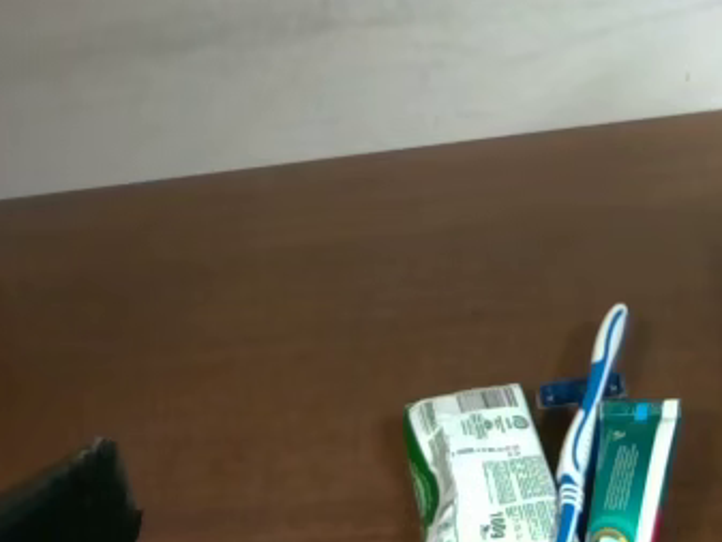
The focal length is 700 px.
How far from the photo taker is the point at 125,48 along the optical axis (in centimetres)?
62.1

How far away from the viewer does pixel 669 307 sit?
14.47 inches

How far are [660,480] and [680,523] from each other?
0.031 meters

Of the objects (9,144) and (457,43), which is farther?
(9,144)

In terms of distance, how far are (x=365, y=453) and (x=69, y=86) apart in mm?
475

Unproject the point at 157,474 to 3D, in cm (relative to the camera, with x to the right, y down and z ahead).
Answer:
(-9.6, 9.8, 36.3)

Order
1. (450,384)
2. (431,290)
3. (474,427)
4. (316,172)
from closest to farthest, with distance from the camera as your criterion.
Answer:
1. (474,427)
2. (450,384)
3. (431,290)
4. (316,172)

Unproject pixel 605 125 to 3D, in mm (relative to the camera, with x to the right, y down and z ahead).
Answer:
(214, -128, 580)

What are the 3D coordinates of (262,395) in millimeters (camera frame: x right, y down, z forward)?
(-51, 66, 392)

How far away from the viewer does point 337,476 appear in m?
0.330

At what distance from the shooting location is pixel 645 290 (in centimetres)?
38.5

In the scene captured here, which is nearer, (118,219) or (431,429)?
(431,429)

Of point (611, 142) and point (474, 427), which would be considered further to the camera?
point (611, 142)

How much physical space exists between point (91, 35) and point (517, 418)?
1.682 ft

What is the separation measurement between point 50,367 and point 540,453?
320mm

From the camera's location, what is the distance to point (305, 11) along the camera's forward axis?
57.6cm

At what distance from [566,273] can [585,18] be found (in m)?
0.247

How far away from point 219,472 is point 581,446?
175 mm

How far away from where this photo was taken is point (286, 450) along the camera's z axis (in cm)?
35.3

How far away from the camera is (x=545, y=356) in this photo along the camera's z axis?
36.1 centimetres

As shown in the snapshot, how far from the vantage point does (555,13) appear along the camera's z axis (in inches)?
21.24

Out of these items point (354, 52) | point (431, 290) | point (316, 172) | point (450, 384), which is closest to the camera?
point (450, 384)

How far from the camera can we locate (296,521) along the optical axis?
316mm
